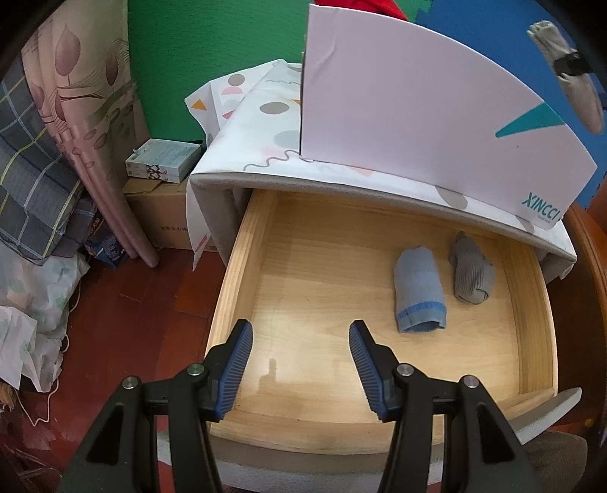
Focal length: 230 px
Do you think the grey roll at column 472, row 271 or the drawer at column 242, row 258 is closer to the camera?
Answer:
the drawer
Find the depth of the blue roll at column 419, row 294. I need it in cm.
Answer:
21.6 centimetres
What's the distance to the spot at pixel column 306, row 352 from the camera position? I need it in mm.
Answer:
224 millimetres
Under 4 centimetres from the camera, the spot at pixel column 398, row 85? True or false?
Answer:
false
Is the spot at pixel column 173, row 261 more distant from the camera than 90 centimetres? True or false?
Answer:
false
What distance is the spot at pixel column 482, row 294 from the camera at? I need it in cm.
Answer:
22.4 centimetres
